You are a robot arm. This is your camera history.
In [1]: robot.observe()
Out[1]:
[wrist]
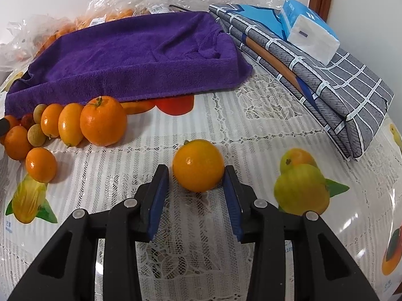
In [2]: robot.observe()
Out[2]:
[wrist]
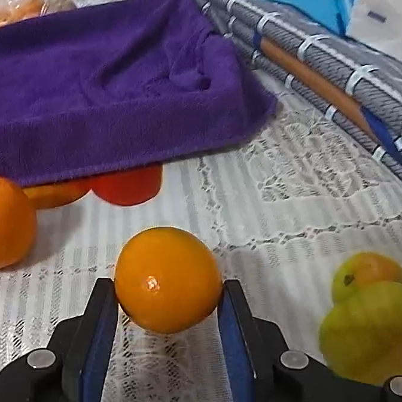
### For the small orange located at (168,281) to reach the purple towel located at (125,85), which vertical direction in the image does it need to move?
Up.

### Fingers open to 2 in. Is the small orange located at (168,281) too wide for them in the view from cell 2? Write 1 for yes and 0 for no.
0

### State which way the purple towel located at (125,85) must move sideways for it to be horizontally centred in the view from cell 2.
Right.

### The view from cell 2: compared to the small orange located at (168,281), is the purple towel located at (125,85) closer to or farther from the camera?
Farther.

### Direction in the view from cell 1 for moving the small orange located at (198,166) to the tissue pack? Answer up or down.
Up.

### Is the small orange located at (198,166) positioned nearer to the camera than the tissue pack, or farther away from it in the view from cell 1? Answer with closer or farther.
Closer.

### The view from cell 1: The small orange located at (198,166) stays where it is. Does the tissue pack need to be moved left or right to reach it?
Left.

